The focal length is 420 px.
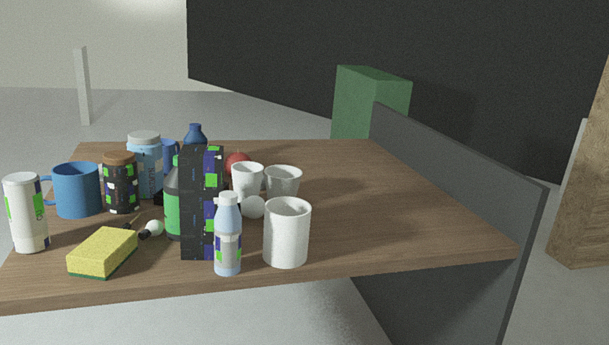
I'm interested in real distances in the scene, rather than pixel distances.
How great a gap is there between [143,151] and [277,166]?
0.970 ft

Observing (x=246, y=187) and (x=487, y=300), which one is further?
(x=487, y=300)

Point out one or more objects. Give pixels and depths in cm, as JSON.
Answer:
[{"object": "can", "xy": [26, 212], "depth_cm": 68.8}, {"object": "box", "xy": [199, 198], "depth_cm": 69.7}, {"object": "bulb", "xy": [252, 207], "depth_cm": 87.0}, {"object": "sponge", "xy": [102, 254], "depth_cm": 67.1}]

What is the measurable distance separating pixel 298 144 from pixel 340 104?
4.224ft

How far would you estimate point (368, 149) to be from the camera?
1422 millimetres

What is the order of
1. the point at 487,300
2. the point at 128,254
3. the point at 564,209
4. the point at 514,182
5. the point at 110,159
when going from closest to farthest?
the point at 128,254
the point at 110,159
the point at 514,182
the point at 487,300
the point at 564,209

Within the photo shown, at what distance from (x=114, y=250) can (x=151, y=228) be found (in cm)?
10.5

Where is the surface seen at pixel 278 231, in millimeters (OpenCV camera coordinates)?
(-44, 100, 712)

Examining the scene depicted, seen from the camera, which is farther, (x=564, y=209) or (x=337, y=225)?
(x=564, y=209)

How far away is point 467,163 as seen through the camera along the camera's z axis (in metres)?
1.026

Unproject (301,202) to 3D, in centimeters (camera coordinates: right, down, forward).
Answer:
(-0.5, 5.4, 76.7)

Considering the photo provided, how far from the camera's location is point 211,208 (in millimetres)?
706

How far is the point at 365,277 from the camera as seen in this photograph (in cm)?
161.6

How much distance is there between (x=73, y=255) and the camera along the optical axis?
0.662 m

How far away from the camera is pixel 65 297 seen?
0.635m

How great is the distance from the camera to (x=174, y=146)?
1078 millimetres

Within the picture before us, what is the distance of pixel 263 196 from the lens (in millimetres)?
1007

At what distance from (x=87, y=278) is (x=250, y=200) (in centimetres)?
32.9
